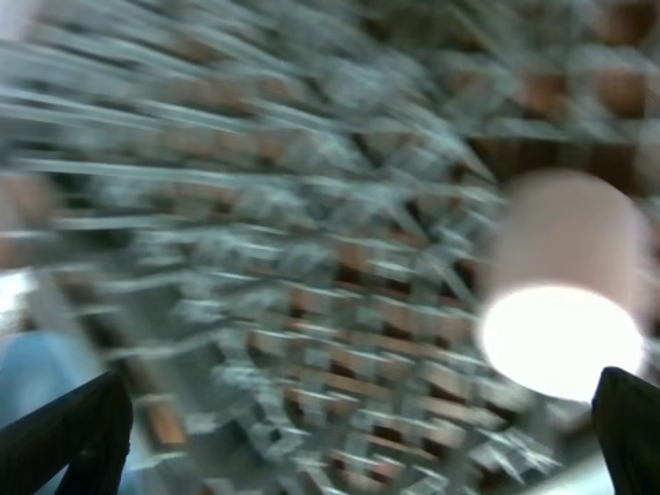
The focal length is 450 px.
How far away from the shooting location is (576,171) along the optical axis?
0.237 metres

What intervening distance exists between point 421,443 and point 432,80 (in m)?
0.235

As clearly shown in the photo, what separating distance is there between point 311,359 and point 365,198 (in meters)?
0.127

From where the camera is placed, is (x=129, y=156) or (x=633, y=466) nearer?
(x=633, y=466)

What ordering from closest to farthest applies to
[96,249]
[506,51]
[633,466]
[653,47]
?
[633,466], [653,47], [506,51], [96,249]

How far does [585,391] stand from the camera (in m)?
0.087

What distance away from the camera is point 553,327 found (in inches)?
6.22

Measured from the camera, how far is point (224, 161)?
1.144ft

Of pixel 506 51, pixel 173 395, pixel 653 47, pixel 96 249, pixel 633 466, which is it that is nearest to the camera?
pixel 633 466

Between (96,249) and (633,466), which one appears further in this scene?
(96,249)

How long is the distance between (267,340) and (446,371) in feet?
0.460

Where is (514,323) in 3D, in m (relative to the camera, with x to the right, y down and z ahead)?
(0.071, 0.029, 0.165)

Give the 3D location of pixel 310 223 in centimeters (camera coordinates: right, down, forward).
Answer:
(-1.3, -1.7, 31.8)

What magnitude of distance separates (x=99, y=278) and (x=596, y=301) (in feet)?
1.110

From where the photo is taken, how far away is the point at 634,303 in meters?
0.159

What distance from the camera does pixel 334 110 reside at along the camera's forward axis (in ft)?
0.983

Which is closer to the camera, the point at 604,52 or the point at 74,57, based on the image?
the point at 604,52

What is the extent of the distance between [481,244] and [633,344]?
117 mm

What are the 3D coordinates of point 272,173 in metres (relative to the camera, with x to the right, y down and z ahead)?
(-0.041, -0.053, 0.329)

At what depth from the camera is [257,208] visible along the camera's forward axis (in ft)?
1.106

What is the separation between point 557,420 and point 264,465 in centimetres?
22.0

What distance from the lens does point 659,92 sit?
0.214 meters

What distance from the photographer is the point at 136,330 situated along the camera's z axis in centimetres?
34.7
